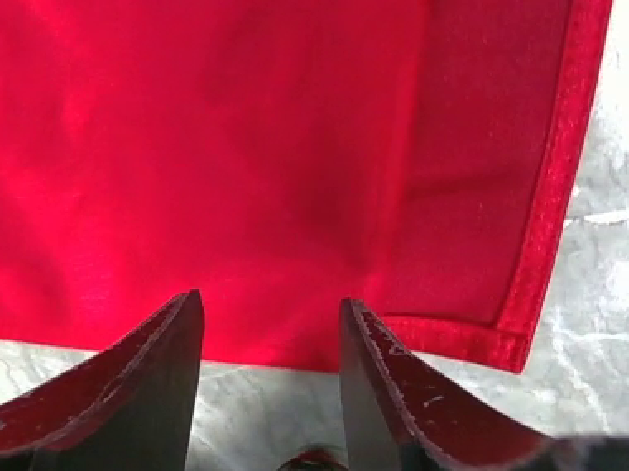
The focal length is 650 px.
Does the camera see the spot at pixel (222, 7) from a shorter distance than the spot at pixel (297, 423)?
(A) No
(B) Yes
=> (B) Yes
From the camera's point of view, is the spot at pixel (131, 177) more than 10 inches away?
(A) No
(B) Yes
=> (A) No
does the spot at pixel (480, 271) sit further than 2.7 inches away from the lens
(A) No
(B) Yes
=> (B) Yes
